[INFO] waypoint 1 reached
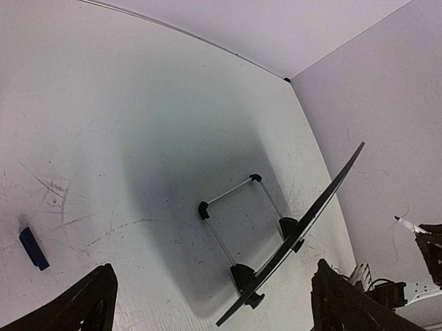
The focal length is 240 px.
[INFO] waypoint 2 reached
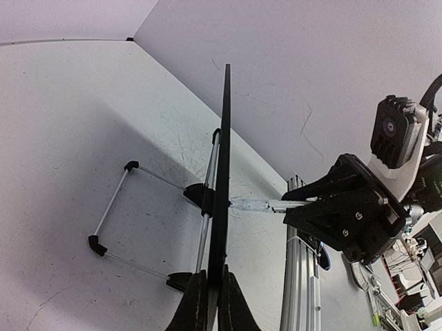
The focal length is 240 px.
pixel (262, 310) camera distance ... 31 cm
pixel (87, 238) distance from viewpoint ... 22 cm
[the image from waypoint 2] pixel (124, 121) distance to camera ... 40 cm
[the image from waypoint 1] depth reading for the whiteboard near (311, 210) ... 14 cm
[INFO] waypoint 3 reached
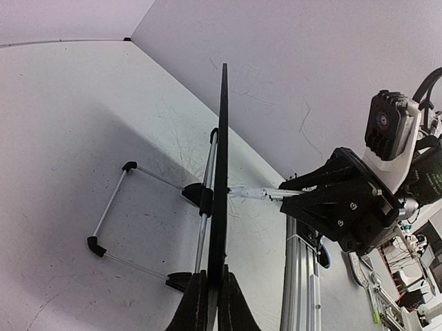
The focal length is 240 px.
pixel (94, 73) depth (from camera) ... 44 cm
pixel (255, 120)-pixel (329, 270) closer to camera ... pixel (329, 270)
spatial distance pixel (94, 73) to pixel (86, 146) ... 22 cm
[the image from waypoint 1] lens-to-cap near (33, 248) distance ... 17 cm
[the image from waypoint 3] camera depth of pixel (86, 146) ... 31 cm
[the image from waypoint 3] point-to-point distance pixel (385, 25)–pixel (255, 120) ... 53 cm
